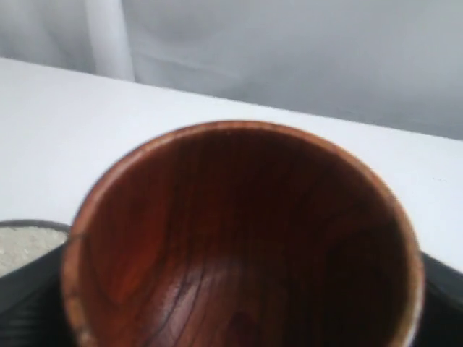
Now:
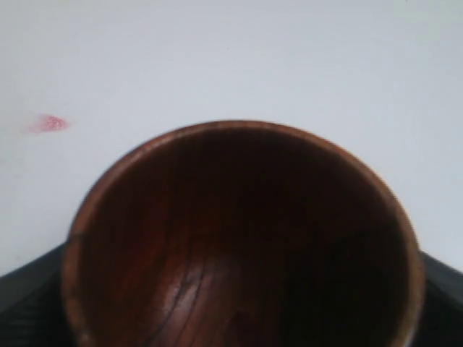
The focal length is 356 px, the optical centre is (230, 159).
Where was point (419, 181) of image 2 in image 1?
out of view
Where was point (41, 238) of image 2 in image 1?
out of view
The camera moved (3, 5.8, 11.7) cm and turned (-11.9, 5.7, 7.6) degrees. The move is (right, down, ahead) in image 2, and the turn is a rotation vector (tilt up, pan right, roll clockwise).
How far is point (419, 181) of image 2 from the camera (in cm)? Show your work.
Same point in image 1: out of view, so can't triangulate
Depth ~ 16.9 cm
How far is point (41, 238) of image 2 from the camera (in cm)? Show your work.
Same point in image 1: out of view, so can't triangulate
Depth ~ 15.4 cm
